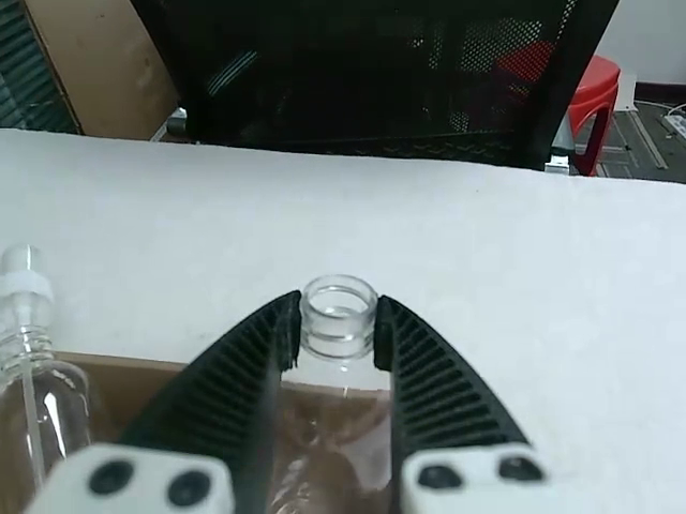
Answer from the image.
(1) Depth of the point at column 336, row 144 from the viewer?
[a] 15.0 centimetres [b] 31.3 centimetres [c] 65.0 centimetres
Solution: c
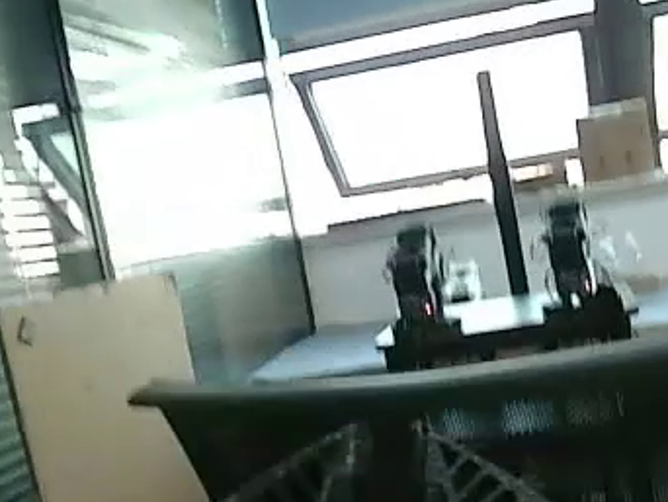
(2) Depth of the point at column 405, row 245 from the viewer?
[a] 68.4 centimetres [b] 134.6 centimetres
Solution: b
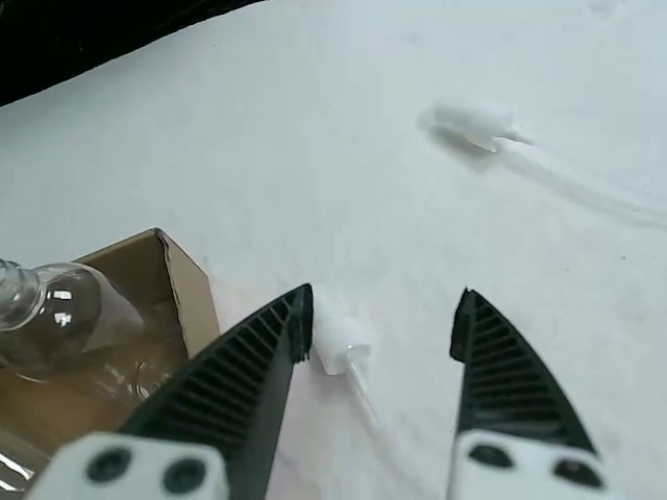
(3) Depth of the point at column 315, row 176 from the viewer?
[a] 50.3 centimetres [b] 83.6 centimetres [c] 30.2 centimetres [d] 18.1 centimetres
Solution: c
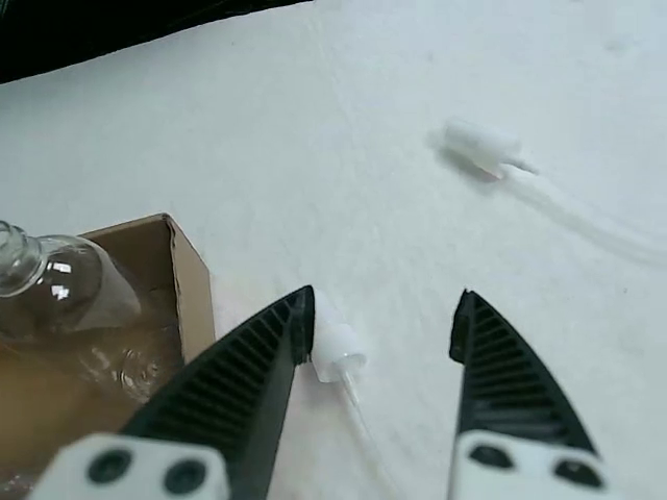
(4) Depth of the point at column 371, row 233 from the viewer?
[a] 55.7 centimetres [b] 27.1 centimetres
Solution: b
